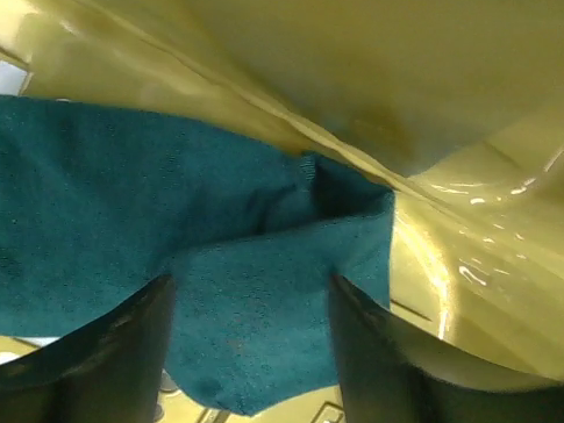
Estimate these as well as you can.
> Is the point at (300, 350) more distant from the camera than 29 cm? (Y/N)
N.
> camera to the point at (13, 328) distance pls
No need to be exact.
16 cm.
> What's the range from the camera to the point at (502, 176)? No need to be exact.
18 cm.
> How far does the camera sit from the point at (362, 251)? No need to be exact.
17 cm.
